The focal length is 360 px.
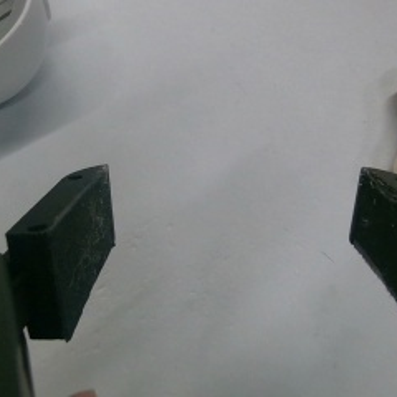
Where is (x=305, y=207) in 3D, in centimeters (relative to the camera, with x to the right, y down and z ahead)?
(5.4, 0.5, 17.9)

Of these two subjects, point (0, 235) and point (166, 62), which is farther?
point (166, 62)

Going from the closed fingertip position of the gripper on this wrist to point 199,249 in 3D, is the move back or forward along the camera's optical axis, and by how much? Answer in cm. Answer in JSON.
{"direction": "forward", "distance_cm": 5.8}

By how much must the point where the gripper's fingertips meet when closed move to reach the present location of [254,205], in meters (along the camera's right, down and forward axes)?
(0.019, 0.008, 0.070)

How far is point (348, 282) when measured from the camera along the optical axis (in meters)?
0.165

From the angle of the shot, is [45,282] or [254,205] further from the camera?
[254,205]

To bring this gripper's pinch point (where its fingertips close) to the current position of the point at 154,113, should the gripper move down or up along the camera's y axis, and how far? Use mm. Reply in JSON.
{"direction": "up", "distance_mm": 41}

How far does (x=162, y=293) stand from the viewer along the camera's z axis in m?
0.156

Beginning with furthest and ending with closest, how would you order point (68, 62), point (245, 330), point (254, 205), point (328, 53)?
point (328, 53), point (68, 62), point (254, 205), point (245, 330)

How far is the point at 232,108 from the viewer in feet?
0.660

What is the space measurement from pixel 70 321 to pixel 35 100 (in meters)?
0.148

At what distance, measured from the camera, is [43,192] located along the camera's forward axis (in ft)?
0.559

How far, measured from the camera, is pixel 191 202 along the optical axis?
0.573 feet

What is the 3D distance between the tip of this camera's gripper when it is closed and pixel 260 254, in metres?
0.070

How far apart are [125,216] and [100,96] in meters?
0.072

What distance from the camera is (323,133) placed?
0.200 meters

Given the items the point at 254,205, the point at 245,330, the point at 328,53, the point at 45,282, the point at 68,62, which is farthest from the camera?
the point at 328,53

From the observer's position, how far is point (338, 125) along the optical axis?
0.203 m

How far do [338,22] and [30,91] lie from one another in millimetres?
200

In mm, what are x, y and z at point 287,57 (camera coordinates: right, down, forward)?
(55, -88, 222)

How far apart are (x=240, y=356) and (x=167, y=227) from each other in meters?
0.064

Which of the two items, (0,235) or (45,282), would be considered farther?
(0,235)

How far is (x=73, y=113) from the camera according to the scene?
19.1 centimetres

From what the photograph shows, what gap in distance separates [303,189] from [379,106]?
3.15 inches

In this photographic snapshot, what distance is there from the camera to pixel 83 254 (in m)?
0.088

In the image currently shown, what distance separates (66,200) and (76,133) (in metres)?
0.111

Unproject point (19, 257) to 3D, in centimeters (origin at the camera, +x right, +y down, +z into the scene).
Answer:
(-3.6, 1.2, 7.4)
